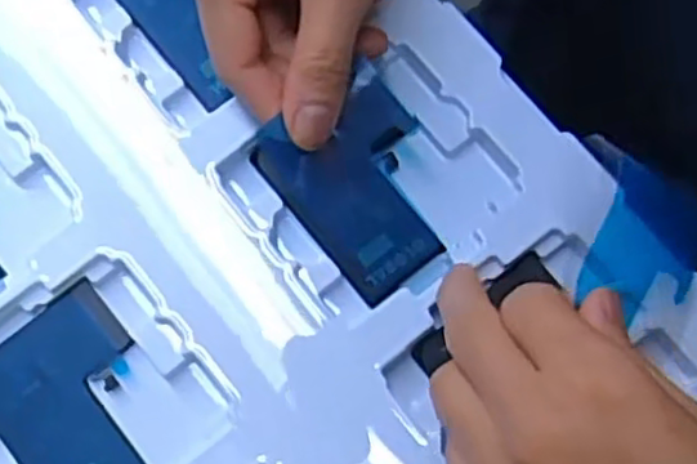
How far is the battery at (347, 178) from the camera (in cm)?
33.3
